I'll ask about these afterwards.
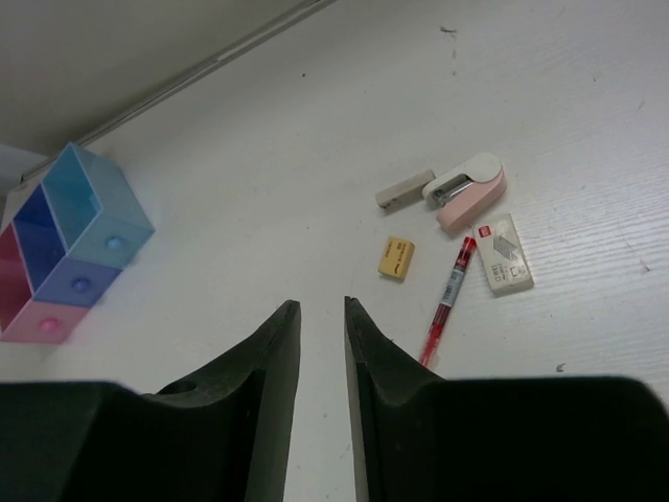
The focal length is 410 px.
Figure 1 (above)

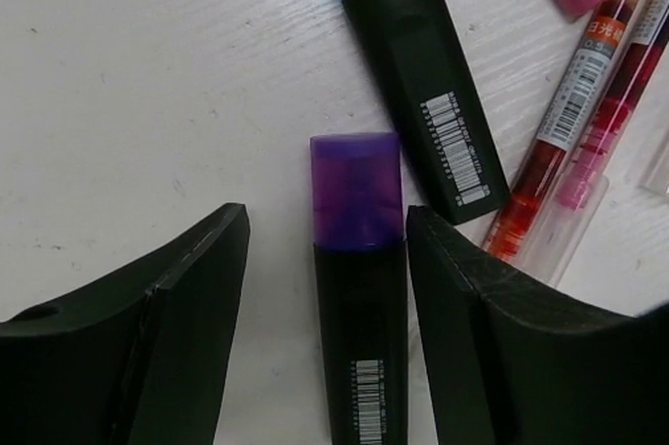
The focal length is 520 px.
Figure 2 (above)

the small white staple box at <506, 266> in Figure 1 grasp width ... 3.0 centimeters.
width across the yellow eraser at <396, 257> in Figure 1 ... 2.4 centimeters.
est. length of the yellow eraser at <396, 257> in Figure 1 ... 3.4 centimeters.
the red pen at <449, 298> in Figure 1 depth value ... 32.8 centimeters.
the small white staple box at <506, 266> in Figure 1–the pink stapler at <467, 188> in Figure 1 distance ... 6.8 centimeters.
